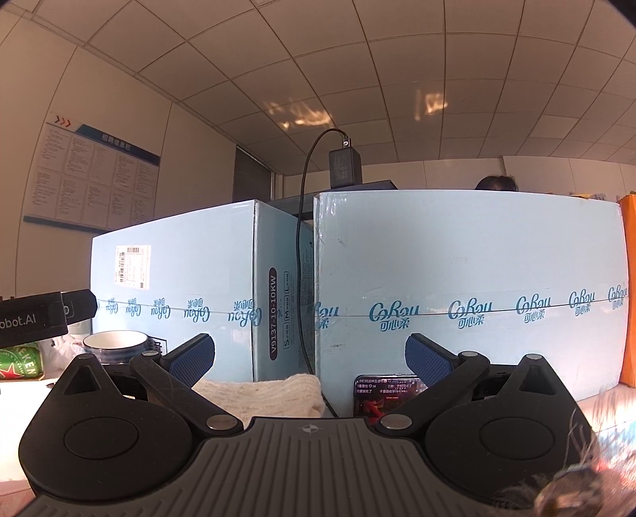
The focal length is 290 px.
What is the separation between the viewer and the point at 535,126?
2.460 metres

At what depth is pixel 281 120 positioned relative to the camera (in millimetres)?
3004

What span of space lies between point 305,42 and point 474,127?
87.70 inches

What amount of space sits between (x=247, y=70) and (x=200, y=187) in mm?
1330

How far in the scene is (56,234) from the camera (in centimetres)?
145.4

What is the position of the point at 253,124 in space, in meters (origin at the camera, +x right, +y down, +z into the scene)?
(-0.620, -1.588, 3.065)

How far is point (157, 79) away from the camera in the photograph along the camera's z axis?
2033 millimetres

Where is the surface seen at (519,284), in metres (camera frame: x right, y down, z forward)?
(0.248, 0.022, 0.284)

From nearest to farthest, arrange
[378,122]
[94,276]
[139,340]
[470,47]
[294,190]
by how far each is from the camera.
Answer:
[139,340]
[94,276]
[470,47]
[378,122]
[294,190]

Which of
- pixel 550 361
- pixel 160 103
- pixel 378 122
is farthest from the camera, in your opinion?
pixel 378 122

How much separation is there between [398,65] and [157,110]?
2.204m

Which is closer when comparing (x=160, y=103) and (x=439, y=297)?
(x=439, y=297)

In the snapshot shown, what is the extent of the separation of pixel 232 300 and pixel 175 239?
147 mm

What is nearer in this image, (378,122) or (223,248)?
(223,248)

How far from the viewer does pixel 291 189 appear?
463.6cm

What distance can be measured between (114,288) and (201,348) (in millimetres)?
514

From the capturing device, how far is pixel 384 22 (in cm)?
153.2

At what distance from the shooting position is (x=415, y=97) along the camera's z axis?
8.055 ft

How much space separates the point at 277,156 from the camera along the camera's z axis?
153.98 inches

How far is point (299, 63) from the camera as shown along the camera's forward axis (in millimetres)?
2053

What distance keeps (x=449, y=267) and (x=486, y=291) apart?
0.054 metres

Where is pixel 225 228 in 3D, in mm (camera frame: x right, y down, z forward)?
(-106, -47, 376)

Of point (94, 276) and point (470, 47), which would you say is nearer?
point (94, 276)
